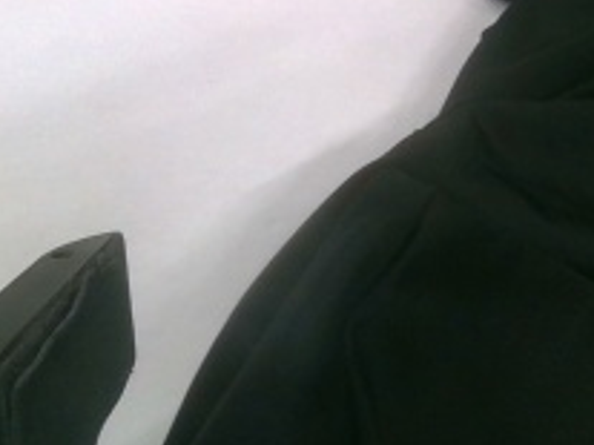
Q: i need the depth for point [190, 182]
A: 184 millimetres.
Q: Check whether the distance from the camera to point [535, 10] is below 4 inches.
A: No.
